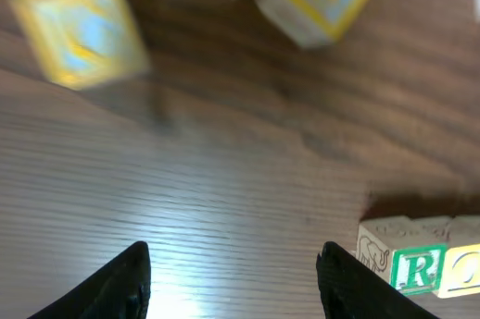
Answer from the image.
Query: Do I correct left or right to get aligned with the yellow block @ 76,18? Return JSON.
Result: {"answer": "left"}
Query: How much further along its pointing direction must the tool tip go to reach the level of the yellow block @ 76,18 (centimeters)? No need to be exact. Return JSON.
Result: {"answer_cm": 4}
